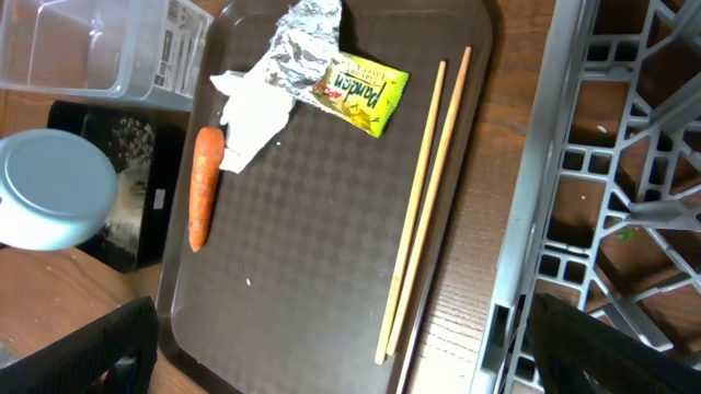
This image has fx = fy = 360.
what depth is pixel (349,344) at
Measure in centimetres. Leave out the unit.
29.8

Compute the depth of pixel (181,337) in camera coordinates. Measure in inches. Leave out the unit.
15.9

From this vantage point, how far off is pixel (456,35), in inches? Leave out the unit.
10.5

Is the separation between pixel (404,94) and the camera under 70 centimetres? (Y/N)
Y

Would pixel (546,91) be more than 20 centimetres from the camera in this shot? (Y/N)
N

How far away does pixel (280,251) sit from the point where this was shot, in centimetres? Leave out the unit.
33.9

